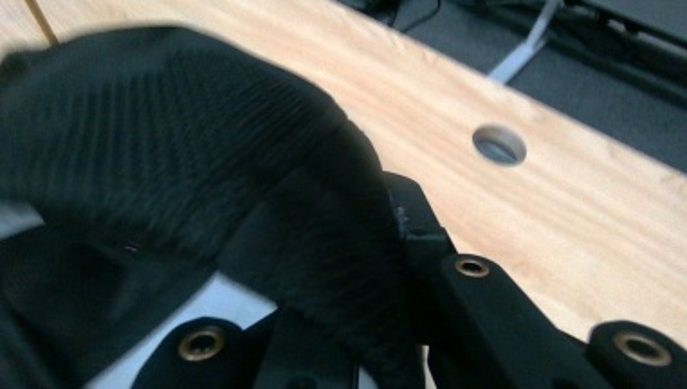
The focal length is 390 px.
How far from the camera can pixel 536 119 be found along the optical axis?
15.29 inches

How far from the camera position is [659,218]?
32.9cm

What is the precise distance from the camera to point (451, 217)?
30.6 cm

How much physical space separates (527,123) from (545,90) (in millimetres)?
1254

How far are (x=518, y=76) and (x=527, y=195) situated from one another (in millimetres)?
1350

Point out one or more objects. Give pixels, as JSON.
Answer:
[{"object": "mesh fabric", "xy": [345, 271]}]

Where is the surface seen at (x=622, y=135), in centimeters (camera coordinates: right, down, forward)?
(96.3, -20.3, 135.1)

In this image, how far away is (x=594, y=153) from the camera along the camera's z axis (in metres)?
0.37

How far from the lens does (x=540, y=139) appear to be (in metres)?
0.37

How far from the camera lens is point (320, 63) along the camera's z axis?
0.40m

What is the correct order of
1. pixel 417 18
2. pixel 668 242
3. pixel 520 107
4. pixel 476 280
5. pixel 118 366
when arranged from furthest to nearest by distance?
pixel 417 18, pixel 520 107, pixel 668 242, pixel 118 366, pixel 476 280

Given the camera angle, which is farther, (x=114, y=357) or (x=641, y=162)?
(x=641, y=162)

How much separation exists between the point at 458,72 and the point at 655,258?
244mm

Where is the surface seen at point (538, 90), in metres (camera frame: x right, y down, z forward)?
(0.721, -0.385, 1.449)

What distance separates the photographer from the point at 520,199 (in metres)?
0.33

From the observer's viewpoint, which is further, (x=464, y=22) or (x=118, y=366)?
(x=464, y=22)

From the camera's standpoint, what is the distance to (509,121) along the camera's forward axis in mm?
382

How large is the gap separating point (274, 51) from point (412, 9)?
1500 millimetres
